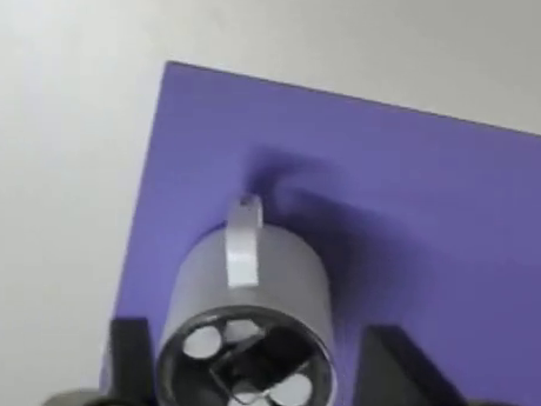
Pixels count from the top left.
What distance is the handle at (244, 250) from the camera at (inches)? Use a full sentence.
The distance between the lens and the handle at (244, 250) is 15.7 inches.
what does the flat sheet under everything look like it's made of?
it looks like foam or thick card, though it's hard to be sure.
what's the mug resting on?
a purple mat on a pale surface
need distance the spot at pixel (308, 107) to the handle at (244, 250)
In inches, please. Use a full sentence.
The vector from the spot at pixel (308, 107) to the handle at (244, 250) has a length of 3.8 inches.
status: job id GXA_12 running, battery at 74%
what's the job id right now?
it's GXA_12
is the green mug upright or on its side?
the mug isn't green, it's whitish grey, and it seems to be lying on its side.
